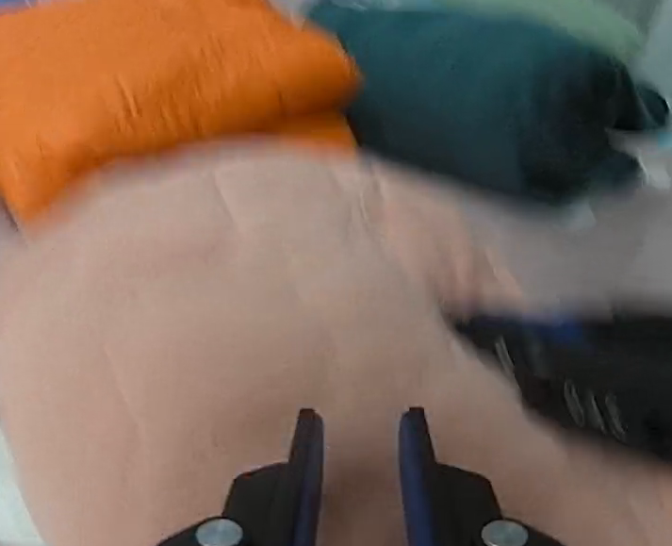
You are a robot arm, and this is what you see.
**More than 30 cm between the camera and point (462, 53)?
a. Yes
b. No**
a

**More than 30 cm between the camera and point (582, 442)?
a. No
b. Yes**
a

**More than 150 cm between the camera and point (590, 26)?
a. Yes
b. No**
b

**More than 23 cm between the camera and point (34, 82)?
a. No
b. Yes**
b

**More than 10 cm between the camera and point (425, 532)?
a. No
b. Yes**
a

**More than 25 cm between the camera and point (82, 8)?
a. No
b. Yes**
b

